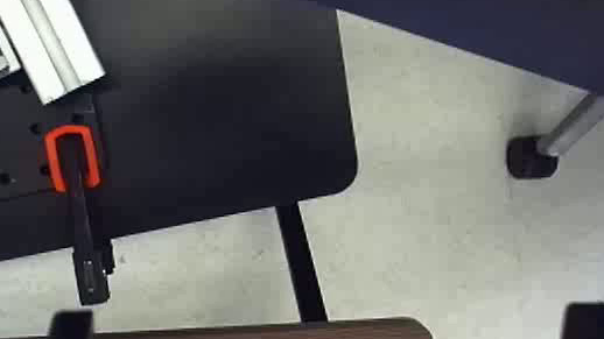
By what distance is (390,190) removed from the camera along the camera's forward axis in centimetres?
132.1

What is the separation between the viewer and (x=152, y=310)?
1283mm

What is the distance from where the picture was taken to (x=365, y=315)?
1332mm

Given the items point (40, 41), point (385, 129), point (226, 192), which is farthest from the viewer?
point (385, 129)

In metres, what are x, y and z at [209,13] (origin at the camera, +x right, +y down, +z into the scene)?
(-0.060, -0.098, 0.548)

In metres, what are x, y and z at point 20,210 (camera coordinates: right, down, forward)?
(-0.182, 0.026, 0.536)

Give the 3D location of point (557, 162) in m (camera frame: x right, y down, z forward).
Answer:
(0.381, -0.007, 1.365)

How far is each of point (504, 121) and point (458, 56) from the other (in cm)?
12.2

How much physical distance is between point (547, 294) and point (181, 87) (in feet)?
3.222

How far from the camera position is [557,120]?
135.7 centimetres

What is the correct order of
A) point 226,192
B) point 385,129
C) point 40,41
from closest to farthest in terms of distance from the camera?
point 40,41, point 226,192, point 385,129

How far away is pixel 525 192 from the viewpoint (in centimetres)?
136.0

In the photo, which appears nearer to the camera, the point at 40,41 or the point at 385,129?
the point at 40,41

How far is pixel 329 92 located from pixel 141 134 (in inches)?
4.91

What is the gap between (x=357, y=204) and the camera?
1.314 meters

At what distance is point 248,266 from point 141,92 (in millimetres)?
790

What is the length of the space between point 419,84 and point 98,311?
0.589 meters

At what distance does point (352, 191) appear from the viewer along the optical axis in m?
1.311

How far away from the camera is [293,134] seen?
0.568 metres

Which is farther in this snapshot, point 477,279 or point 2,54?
point 477,279

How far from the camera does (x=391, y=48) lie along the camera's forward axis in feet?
4.250

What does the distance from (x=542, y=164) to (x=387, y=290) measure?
29.0 cm
